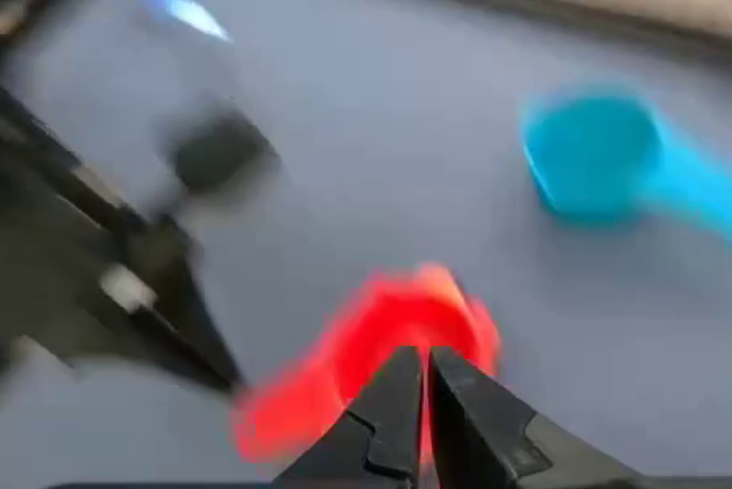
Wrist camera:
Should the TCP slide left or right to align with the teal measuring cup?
Right.
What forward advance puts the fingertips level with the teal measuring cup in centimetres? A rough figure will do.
19 cm.
